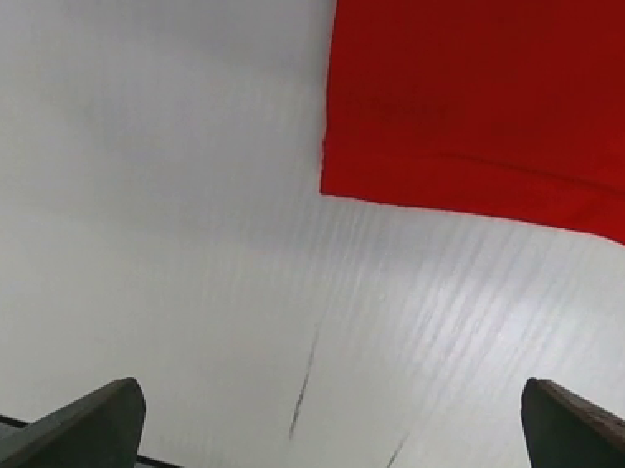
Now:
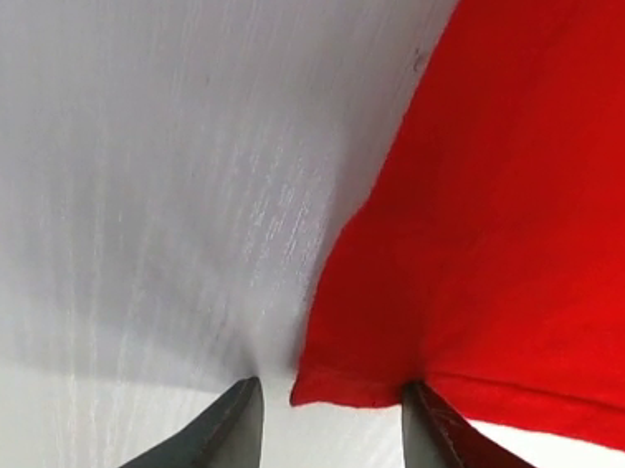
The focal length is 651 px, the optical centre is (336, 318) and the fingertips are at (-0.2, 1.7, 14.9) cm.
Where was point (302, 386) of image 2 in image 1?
[326, 167]
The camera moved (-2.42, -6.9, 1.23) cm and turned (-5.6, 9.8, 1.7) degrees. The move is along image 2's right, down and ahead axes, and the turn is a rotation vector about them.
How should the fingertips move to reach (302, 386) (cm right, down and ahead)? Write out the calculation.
Same point in image 1: (326, 167)
Lens distortion: small
Without the rotation = (326, 167) rotated by (5.6, -9.8, -1.7) degrees = (206, 97)
Shift in y = 97 - 386 = -289 px
Pixels from centre = 97 - 318 = -221 px
Depth = (focal length * move down - pixels from centre * move ahead) / shift = (651 * (-6.9) - (-221) * 1.23) / (-289) = (-4491.9 - (-271.83)) / (-289) = -4220.07 / (-289) = 14.6 cm
Right of the camera = (x - centre x) * depth / focal length = (302 - 336) * 14.6 / 651 = -0.8 cm
Down from the camera = (y - centre y) * depth / focal length = (386 - 318) * 14.6 / 651 = 1.5 cm
Offset = (right, down, depth) - fingertips = (-0.8, 1.5, 14.6) - (-0.2, 1.7, 14.9) = (-0.6, -0.2, -0.3) cm
Between the fingers? yes
